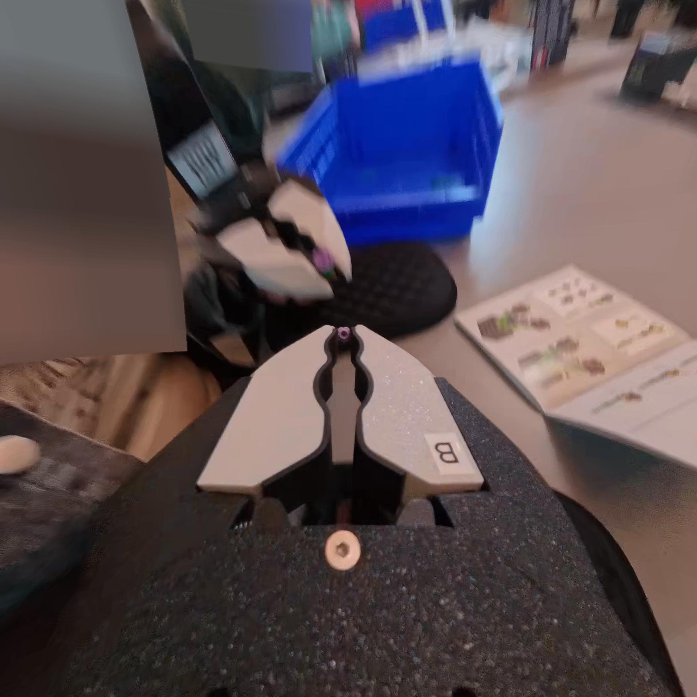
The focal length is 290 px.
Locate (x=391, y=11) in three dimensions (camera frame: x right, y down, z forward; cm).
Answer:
(16.4, -129.5, 112.3)

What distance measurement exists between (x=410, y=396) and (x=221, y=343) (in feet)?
0.890

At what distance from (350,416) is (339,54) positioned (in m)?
1.020

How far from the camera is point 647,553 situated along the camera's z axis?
0.466 ft

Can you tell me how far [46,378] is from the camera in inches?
6.82

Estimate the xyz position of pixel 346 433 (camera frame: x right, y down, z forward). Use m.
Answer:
(-0.001, 0.061, 0.212)

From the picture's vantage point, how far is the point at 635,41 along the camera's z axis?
84.71 inches

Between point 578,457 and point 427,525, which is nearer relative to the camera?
point 427,525

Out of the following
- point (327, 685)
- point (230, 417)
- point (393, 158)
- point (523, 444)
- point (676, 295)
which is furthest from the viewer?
point (393, 158)

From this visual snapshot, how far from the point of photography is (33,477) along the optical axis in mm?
143

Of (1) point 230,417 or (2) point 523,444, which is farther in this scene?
(2) point 523,444

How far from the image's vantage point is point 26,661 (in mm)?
140

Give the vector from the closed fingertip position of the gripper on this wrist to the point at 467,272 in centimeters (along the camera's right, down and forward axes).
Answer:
(12.0, -6.8, 14.7)

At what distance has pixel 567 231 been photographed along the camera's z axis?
0.299 meters

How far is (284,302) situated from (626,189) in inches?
15.38

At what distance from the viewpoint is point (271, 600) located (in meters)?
0.044

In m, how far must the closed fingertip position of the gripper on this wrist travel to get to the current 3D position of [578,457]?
0.159

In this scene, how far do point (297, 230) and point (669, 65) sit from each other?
2.038 ft

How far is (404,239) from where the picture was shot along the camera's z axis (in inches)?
13.36

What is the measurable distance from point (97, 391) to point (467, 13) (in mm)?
4919

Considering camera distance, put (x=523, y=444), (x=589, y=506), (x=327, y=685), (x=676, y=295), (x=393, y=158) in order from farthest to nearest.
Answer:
1. (x=393, y=158)
2. (x=676, y=295)
3. (x=523, y=444)
4. (x=589, y=506)
5. (x=327, y=685)

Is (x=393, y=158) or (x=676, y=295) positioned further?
(x=393, y=158)

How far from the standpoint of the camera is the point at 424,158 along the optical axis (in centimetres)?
46.7

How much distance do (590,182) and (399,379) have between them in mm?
418

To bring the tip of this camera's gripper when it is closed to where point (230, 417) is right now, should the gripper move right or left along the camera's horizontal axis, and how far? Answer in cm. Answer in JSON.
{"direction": "left", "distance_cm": 3.1}

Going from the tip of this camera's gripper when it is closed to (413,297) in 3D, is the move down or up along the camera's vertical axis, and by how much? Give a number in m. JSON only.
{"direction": "up", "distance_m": 0.037}

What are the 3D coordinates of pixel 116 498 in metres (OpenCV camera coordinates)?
(-0.129, 0.084, 0.163)
